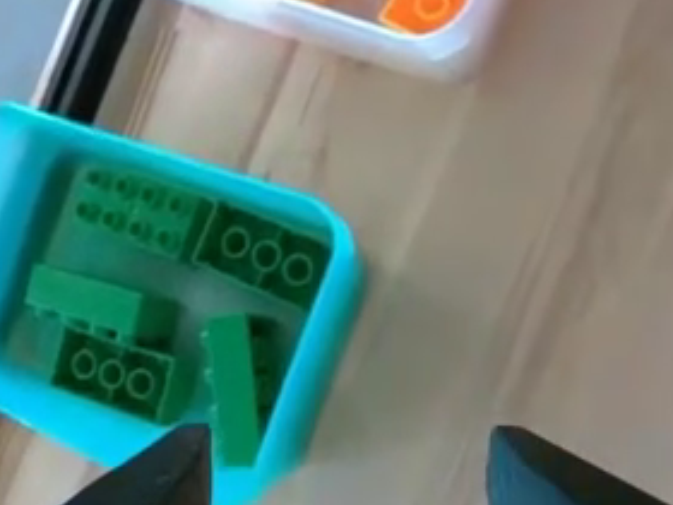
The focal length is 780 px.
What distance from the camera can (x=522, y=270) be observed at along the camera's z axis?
32.3cm

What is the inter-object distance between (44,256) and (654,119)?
293 mm

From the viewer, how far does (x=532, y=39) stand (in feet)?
1.114

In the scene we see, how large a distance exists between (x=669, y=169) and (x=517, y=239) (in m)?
0.062

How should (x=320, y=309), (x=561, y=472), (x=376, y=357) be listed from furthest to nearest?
(x=376, y=357) → (x=320, y=309) → (x=561, y=472)

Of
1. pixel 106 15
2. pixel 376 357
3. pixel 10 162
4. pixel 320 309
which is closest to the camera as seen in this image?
pixel 320 309

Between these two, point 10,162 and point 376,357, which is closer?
point 376,357

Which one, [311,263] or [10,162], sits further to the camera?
[10,162]

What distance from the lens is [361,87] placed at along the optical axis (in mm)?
361

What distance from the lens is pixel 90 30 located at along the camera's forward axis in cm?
40.2

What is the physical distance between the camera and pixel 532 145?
33.1 centimetres

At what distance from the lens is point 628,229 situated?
1.026 feet

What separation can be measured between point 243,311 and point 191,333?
3.0 cm

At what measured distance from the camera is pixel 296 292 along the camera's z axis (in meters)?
0.339

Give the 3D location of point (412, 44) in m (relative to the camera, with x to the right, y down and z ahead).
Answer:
(0.027, -0.074, 0.291)

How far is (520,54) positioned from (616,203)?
7.6cm

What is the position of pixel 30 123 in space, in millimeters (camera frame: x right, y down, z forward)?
(-142, -59, 358)

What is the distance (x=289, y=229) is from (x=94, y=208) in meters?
0.105

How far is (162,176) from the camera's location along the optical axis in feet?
1.189

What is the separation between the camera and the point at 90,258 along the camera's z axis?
0.391 meters

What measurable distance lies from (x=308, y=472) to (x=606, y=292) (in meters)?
0.145

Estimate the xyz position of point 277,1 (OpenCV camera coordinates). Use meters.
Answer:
(-0.024, -0.099, 0.318)

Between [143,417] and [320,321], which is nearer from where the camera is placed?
[320,321]
